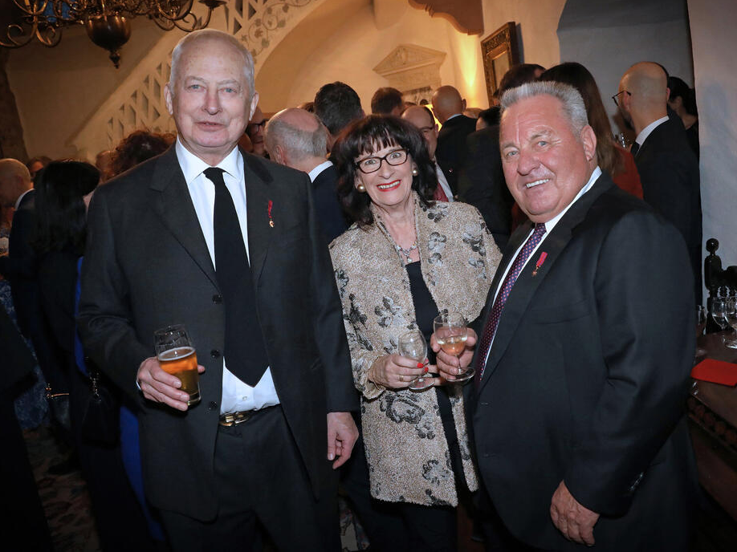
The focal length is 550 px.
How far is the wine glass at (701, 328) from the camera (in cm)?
286.5
